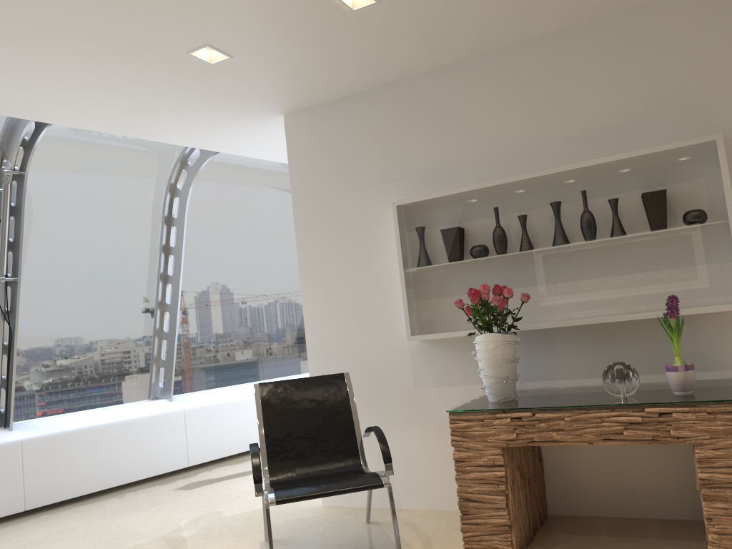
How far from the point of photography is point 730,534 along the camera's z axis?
271 centimetres

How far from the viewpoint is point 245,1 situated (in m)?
3.15

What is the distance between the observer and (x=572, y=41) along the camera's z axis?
3827 millimetres

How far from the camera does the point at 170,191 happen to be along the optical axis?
21.2 feet

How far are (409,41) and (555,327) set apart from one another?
1.93 meters

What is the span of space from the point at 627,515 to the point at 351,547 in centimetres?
159

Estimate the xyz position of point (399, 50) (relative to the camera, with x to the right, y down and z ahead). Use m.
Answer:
(0.20, -1.38, 3.90)

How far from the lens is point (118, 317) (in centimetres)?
628

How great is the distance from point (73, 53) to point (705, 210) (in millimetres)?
3508

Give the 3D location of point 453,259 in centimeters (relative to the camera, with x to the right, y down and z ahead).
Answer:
(55, -10, 397)

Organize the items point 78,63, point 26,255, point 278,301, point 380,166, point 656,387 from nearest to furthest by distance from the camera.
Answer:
point 656,387
point 78,63
point 380,166
point 26,255
point 278,301

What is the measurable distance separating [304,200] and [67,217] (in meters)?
2.50

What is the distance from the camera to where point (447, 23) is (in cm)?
361

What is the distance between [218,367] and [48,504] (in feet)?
7.76

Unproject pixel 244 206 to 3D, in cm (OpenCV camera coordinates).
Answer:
(-139, -78, 722)

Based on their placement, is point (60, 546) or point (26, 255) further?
point (26, 255)

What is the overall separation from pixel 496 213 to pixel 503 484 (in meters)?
1.57

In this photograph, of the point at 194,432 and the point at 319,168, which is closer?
the point at 319,168

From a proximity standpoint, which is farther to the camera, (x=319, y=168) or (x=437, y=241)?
(x=319, y=168)

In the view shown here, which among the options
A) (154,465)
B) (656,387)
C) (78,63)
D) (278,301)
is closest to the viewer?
(656,387)

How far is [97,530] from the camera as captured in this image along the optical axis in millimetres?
4545

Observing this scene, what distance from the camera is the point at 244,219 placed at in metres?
7.27

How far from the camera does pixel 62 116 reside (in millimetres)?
4377
